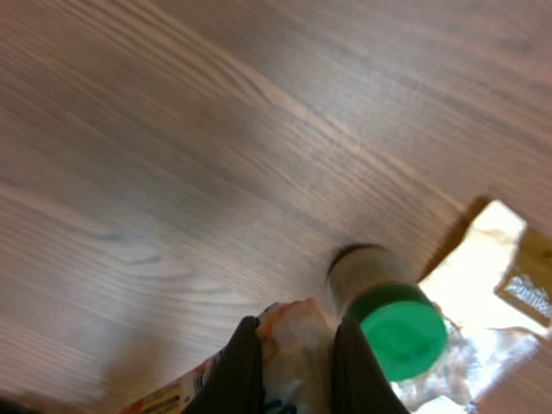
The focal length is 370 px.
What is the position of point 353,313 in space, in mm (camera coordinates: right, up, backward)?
(53, -73, -254)

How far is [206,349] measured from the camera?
0.338m

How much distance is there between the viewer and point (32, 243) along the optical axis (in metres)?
0.296

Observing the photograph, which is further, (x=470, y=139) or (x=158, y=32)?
(x=470, y=139)

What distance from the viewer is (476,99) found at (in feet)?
0.911

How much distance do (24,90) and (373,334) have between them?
0.290 meters

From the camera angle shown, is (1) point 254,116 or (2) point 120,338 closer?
(1) point 254,116

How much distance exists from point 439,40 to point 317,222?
160 millimetres

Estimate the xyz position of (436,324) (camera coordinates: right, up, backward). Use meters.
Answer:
(0.106, -0.078, -0.243)

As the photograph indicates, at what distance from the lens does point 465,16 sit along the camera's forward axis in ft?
0.848

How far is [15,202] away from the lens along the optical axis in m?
0.285

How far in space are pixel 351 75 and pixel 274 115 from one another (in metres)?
0.062

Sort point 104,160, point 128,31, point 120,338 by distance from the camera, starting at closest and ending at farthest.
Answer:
point 128,31 < point 104,160 < point 120,338

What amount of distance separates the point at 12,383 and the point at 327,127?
1.177 feet

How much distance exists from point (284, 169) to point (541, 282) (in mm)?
243

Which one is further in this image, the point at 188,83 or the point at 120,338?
the point at 120,338

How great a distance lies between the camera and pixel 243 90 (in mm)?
267

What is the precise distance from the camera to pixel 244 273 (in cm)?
31.4

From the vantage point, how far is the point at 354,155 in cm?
28.7

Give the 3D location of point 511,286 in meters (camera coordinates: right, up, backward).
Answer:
(0.196, -0.067, -0.305)

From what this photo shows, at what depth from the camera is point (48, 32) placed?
24.9 cm

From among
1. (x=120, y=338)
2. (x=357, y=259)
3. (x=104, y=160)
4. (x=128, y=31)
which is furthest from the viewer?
(x=120, y=338)

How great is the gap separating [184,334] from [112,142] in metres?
0.174
